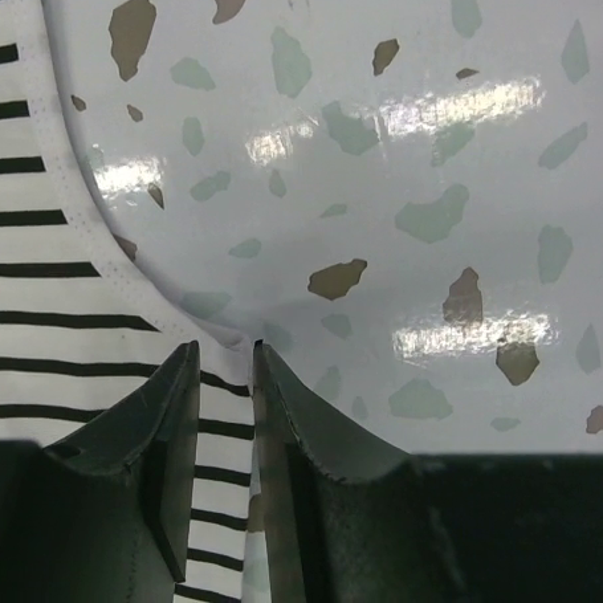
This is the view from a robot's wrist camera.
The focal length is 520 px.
In which lateral direction, left or right, does the striped cloth near (20, 325) sit relative to the gripper? Return JSON.
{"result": "left"}

How far is it, along the gripper's heading, from the fingertips to the striped cloth near (20, 325) in cm? Return JSON.
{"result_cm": 3.2}

